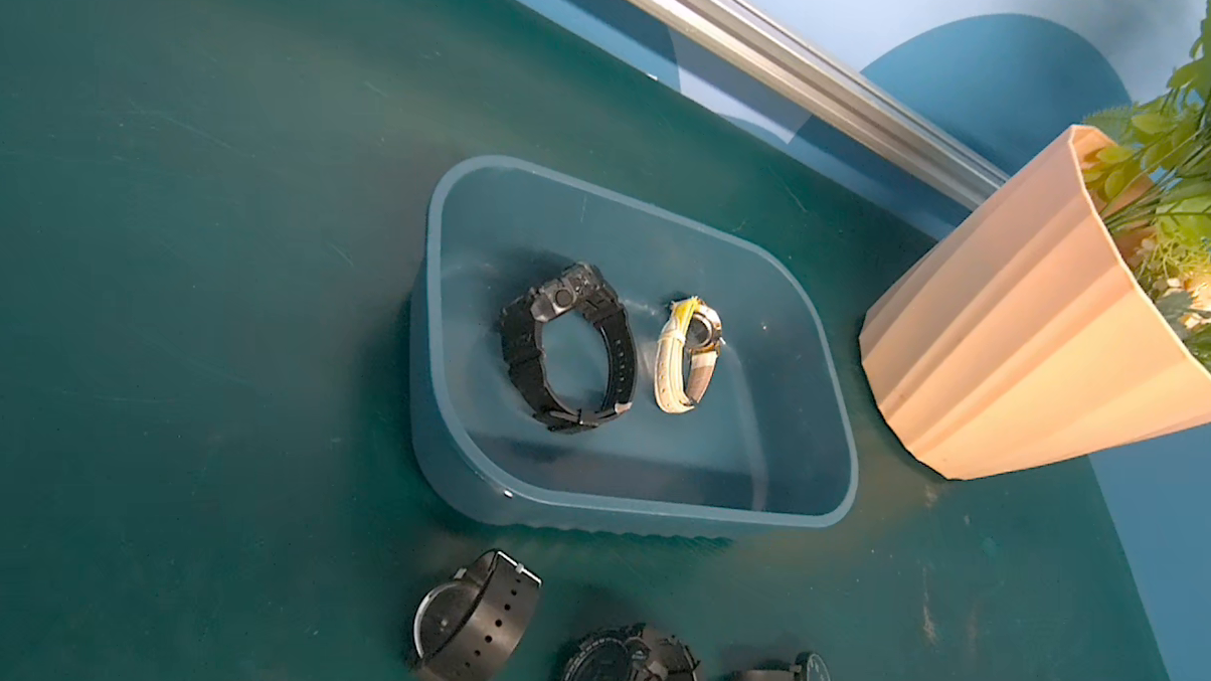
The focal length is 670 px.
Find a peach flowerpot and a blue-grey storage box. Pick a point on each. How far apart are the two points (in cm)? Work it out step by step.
Peach flowerpot: at (1028, 365), depth ≈ 41.9 cm
Blue-grey storage box: at (733, 466), depth ≈ 39.5 cm
Gap across the image ≈ 19.6 cm
Depth gap = 41.9 − 39.5 = 2.4 cm
Distance = √(gap across the image² + depth gap²) = √(19.6² + 2.4²) = 19.7 cm
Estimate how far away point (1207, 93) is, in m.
0.422
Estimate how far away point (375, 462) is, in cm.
29.0
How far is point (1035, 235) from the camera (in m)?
0.398
